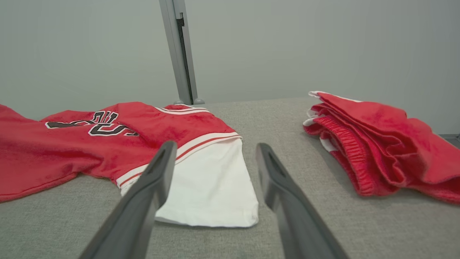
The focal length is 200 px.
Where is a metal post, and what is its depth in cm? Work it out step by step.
Location: (179, 47)
Edges: (169, 48), (190, 44)
Span in pixels = sqrt((190 - 169)^2 + (48 - 44)^2) = 21 px
True span ≈ 6.7 cm
Distance = focal length * true span / span in pixels = 200 * 6.7 / 21 = 63.8 cm
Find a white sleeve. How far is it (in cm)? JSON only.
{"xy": [211, 185], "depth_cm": 20.6}
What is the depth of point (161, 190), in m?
0.08
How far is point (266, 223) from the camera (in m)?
0.18
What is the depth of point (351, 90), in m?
0.66
